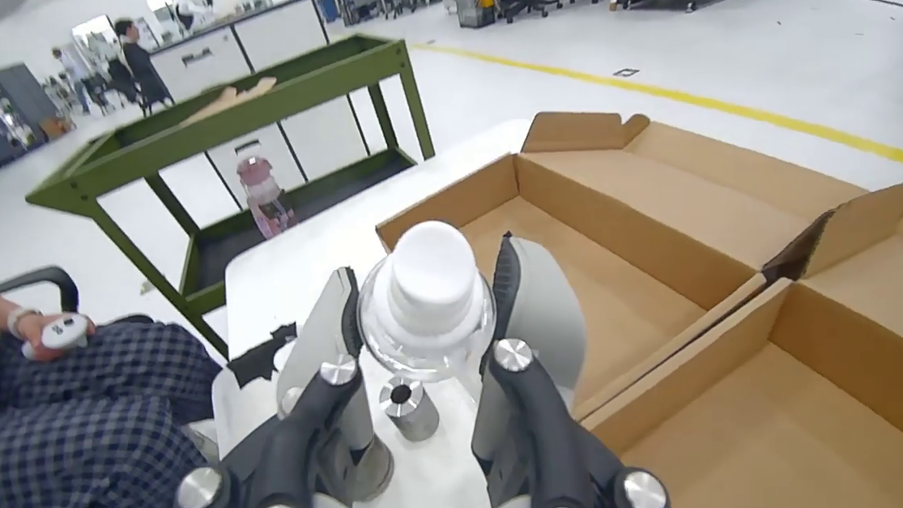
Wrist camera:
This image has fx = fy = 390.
In meters, what is the displacement from the camera's optical center to the bottle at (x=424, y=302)? Use the axes x right, y down, z forward.
Answer: [-0.003, 0.008, 0.090]
Identify the metal cylinder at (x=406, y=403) and give its position relative to the camera as x, y, z in meters, using the axes x right, y down, z forward.
Answer: [-0.024, 0.109, 0.308]
